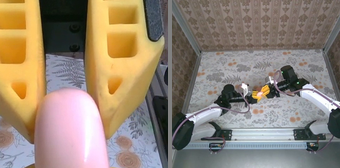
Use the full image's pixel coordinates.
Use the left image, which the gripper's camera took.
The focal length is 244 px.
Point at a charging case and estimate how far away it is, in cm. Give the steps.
Pixel: (73, 147)
Edges: (35, 166), (108, 161)
Span in the image = sqrt((108 - 35)**2 + (166 - 161)**2) = 73 px
Actual span ~ 1.9 cm
Depth = focal length * actual span / span in the image = 244 * 1.9 / 73 = 6.4 cm
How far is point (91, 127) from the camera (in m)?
0.064
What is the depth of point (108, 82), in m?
0.080
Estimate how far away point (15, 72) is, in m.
0.080
